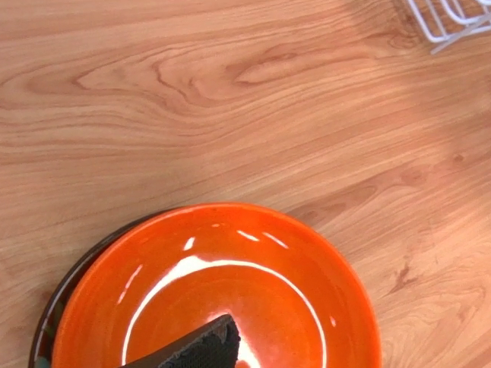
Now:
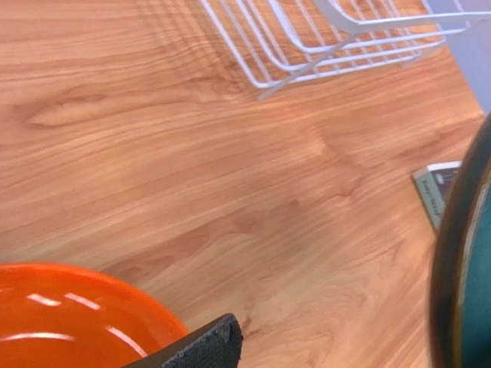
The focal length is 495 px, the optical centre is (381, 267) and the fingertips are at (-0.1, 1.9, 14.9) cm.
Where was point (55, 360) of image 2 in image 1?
[252, 285]
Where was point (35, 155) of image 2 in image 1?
[241, 109]
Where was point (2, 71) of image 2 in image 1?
[219, 36]
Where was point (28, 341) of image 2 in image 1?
[236, 267]
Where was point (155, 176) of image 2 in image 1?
[334, 129]
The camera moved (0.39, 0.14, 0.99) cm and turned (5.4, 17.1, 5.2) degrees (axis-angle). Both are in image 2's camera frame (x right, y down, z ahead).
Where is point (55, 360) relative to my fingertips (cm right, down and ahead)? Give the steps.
Same point in image 1: (252, 285)
Lens distortion: too large to triangulate
Estimated depth ~ 21.5 cm
Right of the camera ~ -14.4 cm
Down from the camera ~ 4.1 cm
From the fingertips = (right, down, depth) - fingertips = (-14.4, 4.1, 21.5) - (-0.1, 1.9, 14.9) = (-14.3, 2.2, 6.6) cm
Between the fingers? no
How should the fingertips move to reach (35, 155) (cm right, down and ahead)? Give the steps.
Same point in image 1: (241, 109)
Lens distortion: too large to triangulate
Estimated depth ~ 24.9 cm
Right of the camera ~ -17.7 cm
Down from the camera ~ -5.7 cm
From the fingertips = (right, down, depth) - fingertips = (-17.7, -5.7, 24.9) - (-0.1, 1.9, 14.9) = (-17.6, -7.6, 10.0) cm
Between the fingers? no
